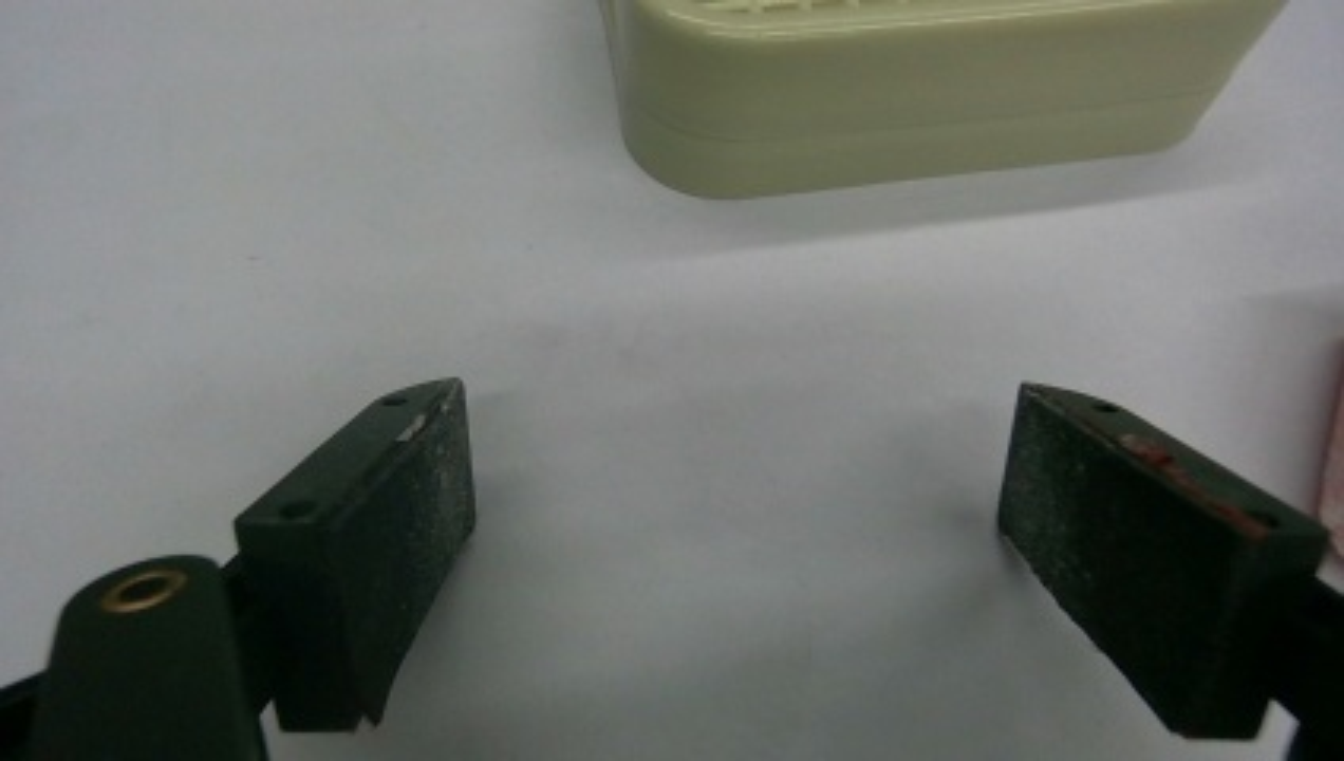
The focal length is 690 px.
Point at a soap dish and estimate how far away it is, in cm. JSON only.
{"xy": [933, 96], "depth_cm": 11.9}
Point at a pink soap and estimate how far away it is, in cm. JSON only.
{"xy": [1339, 442], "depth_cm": 10.8}
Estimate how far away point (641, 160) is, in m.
0.134
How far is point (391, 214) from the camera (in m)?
0.130
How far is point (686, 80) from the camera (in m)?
0.114
